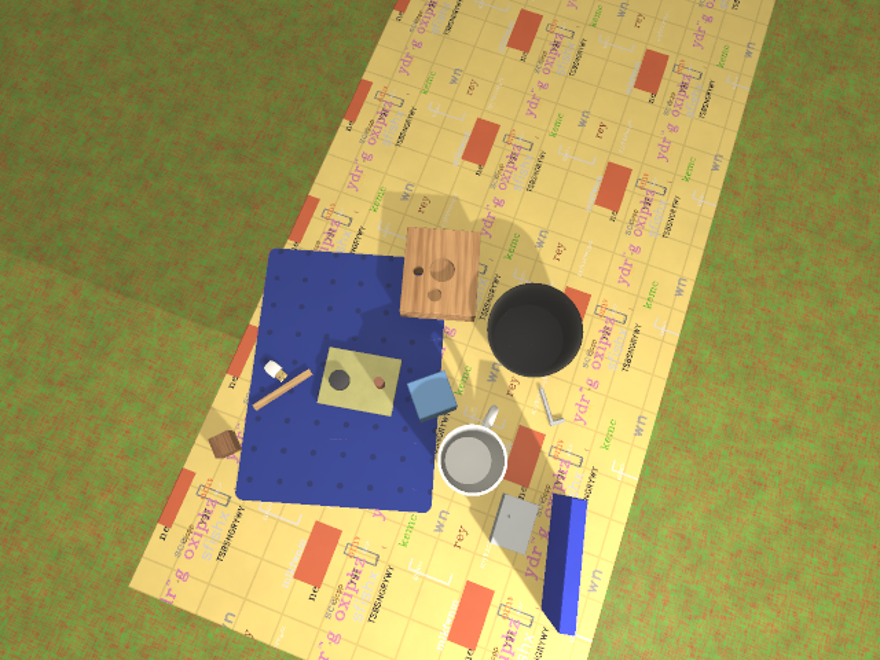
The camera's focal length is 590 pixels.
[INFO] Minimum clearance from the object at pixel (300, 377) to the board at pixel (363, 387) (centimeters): 1.6
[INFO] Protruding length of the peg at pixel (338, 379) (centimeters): 0.9
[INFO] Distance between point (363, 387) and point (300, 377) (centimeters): 8.6
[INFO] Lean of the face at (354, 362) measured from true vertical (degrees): 90
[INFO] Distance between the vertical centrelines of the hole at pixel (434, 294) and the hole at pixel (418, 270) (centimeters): 4.0
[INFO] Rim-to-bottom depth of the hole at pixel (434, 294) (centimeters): 0.9
